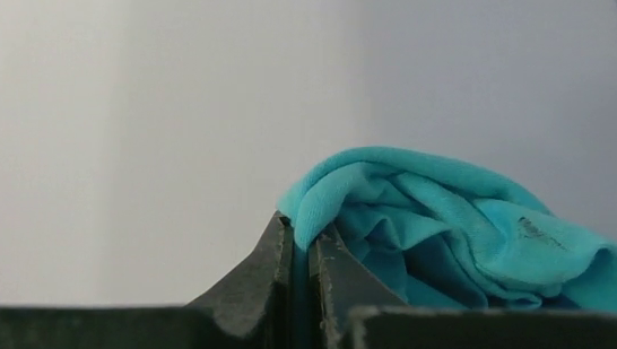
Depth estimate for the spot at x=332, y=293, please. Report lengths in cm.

8 cm

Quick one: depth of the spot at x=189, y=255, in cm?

46 cm

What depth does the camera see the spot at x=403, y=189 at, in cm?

16 cm

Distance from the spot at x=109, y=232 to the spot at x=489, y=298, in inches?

15 in

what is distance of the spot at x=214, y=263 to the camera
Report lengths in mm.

461 mm

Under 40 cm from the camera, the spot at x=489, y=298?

yes

